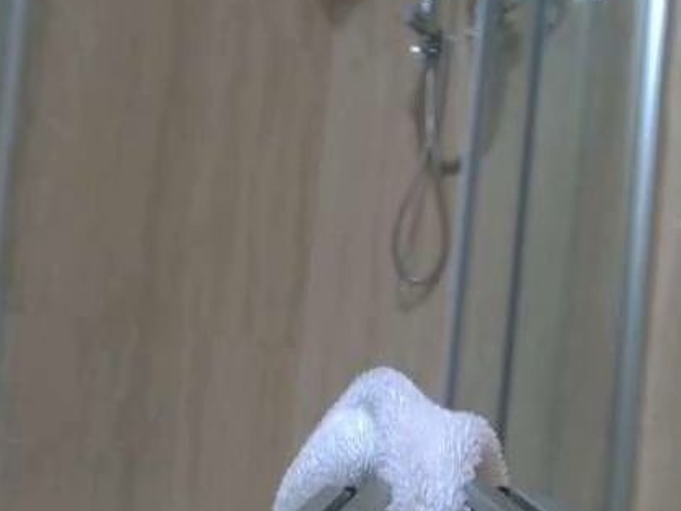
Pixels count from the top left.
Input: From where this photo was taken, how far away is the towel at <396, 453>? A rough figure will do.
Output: 18cm.
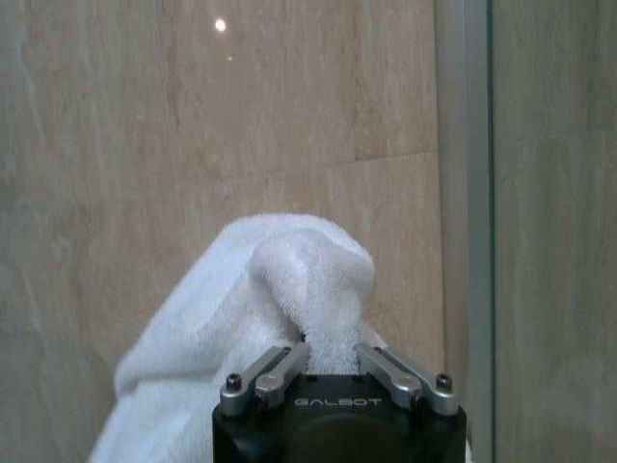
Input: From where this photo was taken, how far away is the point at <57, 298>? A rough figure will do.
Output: 29cm.
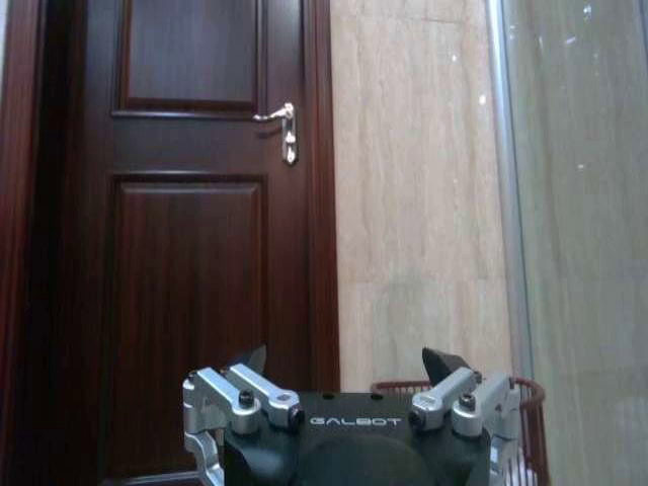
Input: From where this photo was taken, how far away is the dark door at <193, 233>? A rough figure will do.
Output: 97cm.
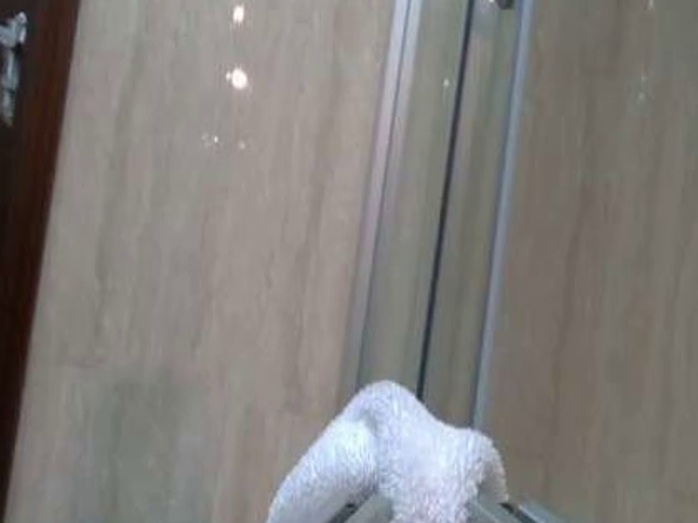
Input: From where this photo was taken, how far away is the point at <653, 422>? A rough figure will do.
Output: 107cm.
